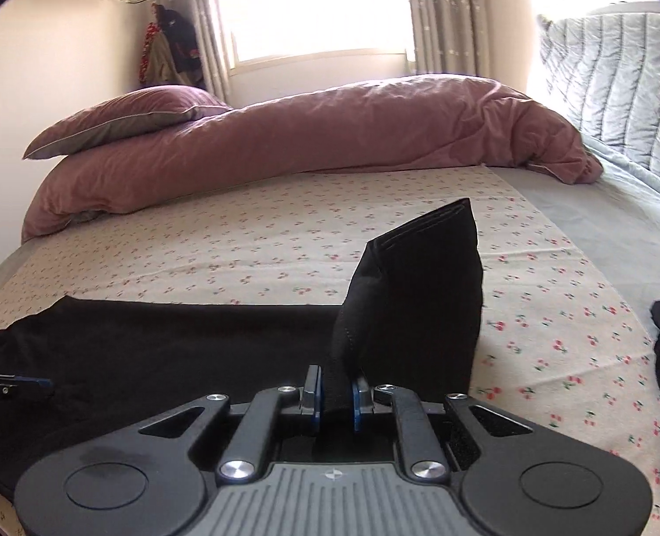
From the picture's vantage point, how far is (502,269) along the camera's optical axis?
1.121ft

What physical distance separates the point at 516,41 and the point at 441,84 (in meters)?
1.634

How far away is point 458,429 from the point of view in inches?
2.73

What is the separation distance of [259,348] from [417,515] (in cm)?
24.5

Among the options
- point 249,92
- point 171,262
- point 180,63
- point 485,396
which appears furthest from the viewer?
point 249,92

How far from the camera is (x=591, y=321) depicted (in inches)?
9.81

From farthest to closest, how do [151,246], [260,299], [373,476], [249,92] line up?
[249,92], [151,246], [260,299], [373,476]

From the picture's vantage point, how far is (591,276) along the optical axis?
1.009 ft

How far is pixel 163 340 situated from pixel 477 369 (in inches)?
11.51

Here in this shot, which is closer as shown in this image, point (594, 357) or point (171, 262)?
point (594, 357)

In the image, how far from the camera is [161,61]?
185.4 cm

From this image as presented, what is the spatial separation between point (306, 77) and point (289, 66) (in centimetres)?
16.5

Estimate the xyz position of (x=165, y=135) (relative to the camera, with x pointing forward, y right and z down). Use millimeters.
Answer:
(691, -406, -336)

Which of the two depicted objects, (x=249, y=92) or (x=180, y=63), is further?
(x=249, y=92)

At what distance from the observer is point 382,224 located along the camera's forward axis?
0.470m

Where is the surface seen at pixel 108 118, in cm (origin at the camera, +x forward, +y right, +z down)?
(67.3, -60.2, -42.3)

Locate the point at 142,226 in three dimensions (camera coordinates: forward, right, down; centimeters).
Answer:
(60.7, -39.4, -9.5)

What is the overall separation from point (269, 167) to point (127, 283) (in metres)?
0.397

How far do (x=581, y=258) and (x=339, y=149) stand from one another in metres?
0.512

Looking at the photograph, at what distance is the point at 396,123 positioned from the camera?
657 mm

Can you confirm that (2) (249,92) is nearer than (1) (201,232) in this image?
No

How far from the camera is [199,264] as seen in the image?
42.7 centimetres

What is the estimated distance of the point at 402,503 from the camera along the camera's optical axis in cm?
4.4
